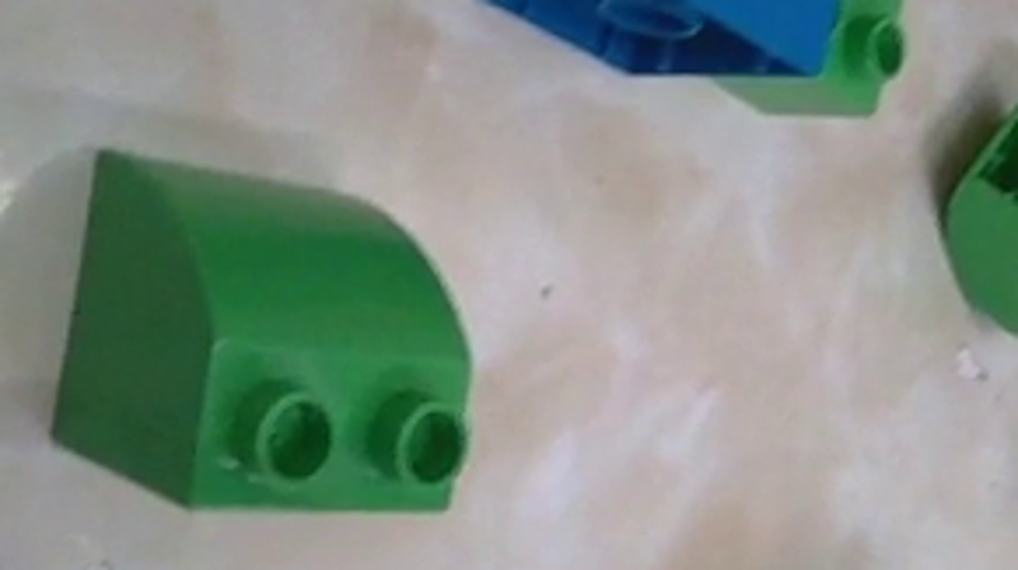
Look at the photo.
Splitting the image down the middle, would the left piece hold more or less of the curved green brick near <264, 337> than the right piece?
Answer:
more
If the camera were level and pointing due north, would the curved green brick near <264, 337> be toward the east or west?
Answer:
west
